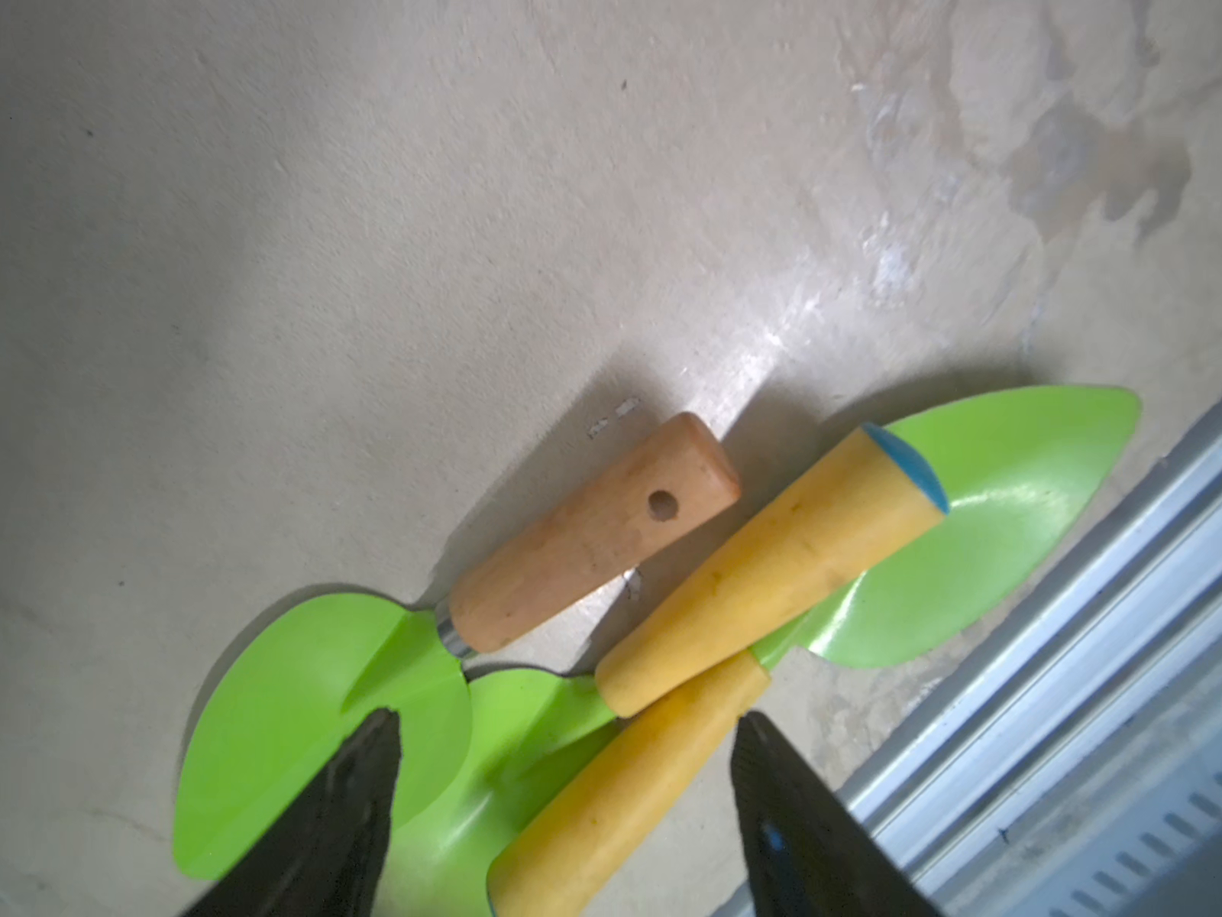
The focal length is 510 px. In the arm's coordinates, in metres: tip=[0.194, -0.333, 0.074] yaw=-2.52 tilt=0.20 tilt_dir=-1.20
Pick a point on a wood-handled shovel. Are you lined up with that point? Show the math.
Wood-handled shovel: at (593, 541)
Going straight down, the gripper lands at: (569, 609)
Gap right in the image ≈ 0.006 m
Gap up in the image ≈ 0.019 m
Image right, in the arm's axes = (cos(yaw), sin(yaw)) = (cos(-2.52), sin(-2.52)) = (-0.813, -0.582)
Image up, in the arm's axes = (-sin(yaw), cos(yaw)) = (0.582, -0.813)
Move = gap right · image right + gap up · image up = 0.006 · (-0.813, -0.582) + 0.019 · (0.582, -0.813) = (0.006, -0.019) m
Goal = tip + move = (0.194, -0.333) + (0.006, -0.019) = (0.200, -0.352) m
Length of the move = √(0.006² + (-0.019)²) = 0.01992 m
Lined up (within 0.02 m)? 0.01992 < 0.02, so yes
